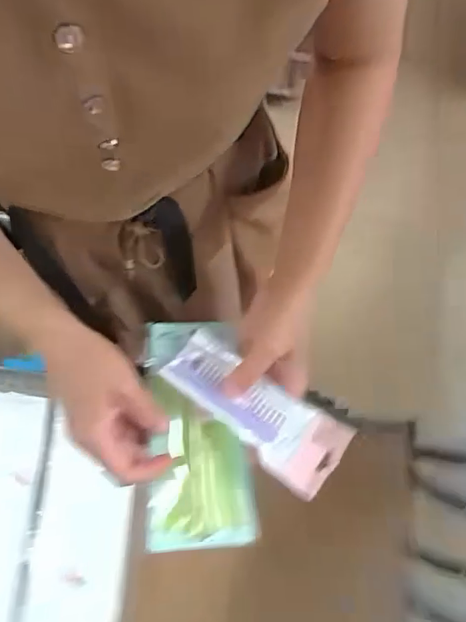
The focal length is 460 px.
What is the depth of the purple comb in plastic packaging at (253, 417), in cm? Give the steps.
Endpoints: (177, 353), (334, 469)
Real size ≈ 15.3 cm
Size in pixels = √((334 - 177)² + (469 - 353)²) = 195 px
Distance = focal length × real size / size in pixels = 460 × 15.3 / 195 = 36.1 cm
